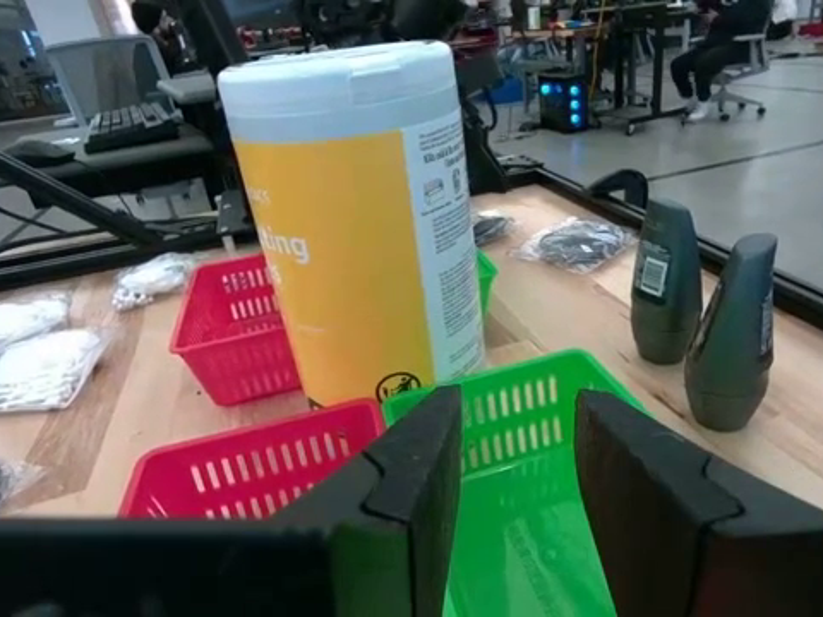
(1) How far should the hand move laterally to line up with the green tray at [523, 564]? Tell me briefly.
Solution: It comes to 15 mm right.
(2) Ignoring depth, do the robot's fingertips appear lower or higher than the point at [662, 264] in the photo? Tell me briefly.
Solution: In the photo, the robot's fingertips appear lower than the point at [662, 264].
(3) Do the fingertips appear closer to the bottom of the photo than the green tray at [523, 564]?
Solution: No.
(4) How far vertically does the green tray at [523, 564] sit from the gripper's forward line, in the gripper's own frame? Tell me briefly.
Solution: The green tray at [523, 564] is 140 mm down.
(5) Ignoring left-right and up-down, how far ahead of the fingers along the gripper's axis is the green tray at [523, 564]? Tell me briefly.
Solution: 98 mm.
